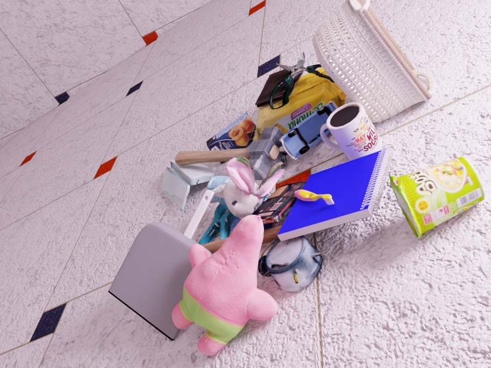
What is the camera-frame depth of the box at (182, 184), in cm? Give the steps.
Edge pixels: (206, 166), (173, 202)
Real size across the view ≈ 12.6 cm
Apparent size = √((206 - 173)² + (202 - 166)²) = 49 px
Focal length ≈ 490 px
Depth = focal length × real size / apparent size = 490 × 12.6 / 49 = 126.0 cm
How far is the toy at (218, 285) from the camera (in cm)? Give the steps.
Edge pixels: (256, 215), (205, 354)
Real size across the view ≈ 23.8 cm
Apparent size = √((256 - 205)² + (354 - 215)²) = 148 px
Depth = focal length × real size / apparent size = 490 × 23.8 / 148 = 78.8 cm
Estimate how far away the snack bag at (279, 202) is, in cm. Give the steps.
Edge pixels: (263, 223), (305, 182)
Real size across the view ≈ 10.9 cm
Apparent size = √((305 - 263)² + (223 - 182)²) = 59 px
Depth = focal length × real size / apparent size = 490 × 10.9 / 59 = 90.5 cm
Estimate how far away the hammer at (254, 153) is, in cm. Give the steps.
Edge pixels: (176, 162), (283, 133)
Real size across the view ≈ 25.7 cm
Apparent size = √((283 - 176)² + (162 - 133)²) = 111 px
Depth = focal length × real size / apparent size = 490 × 25.7 / 111 = 113.5 cm
